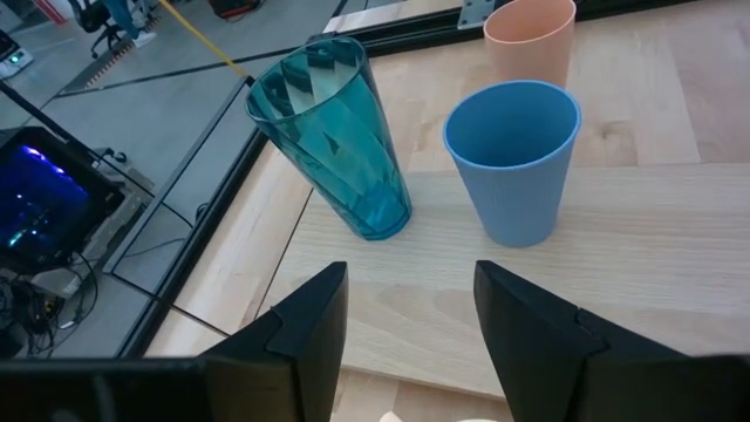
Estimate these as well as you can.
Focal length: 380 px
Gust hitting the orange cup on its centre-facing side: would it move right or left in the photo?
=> right
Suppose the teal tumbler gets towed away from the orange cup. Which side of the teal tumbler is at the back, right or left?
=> right
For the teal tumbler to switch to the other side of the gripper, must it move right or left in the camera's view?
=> right
